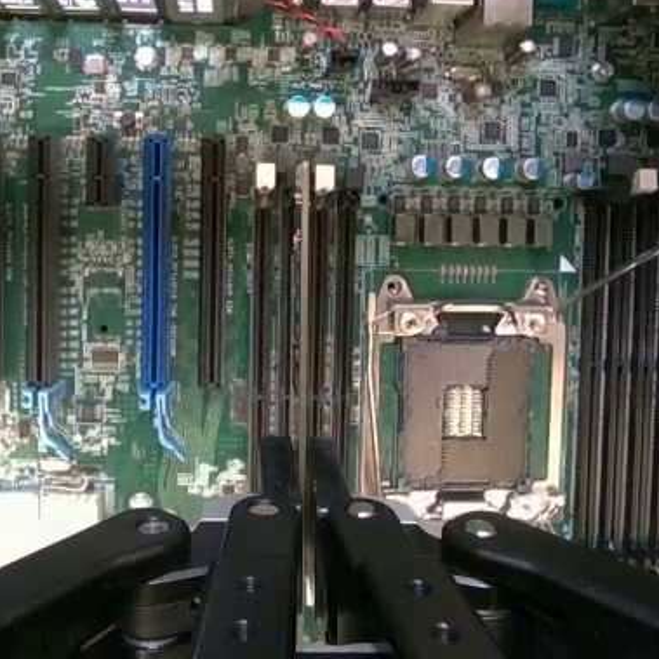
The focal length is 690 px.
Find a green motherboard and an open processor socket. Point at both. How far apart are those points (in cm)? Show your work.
Green motherboard: at (93, 86), depth ≈ 25.0 cm
Open processor socket: at (468, 400), depth ≈ 25.6 cm
Offset in the image plane ≈ 18.2 cm
Depth offset = 25.6 − 25.0 = 0.6 cm
Total distance = √(offset in the image plane² + depth offset²) = √(18.2² + 0.6²) = 18.2 cm
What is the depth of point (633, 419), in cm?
25.7
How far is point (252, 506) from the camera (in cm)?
11.1
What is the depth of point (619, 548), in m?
0.258
